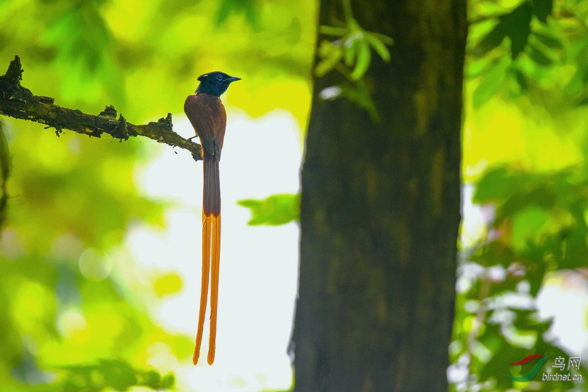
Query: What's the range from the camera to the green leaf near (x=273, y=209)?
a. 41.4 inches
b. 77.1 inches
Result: a
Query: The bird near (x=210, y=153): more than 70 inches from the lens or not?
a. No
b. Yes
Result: a
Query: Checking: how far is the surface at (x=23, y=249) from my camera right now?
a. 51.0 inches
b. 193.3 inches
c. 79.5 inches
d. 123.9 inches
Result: a
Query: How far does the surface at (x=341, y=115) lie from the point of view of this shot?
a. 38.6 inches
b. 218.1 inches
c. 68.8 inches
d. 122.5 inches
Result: a
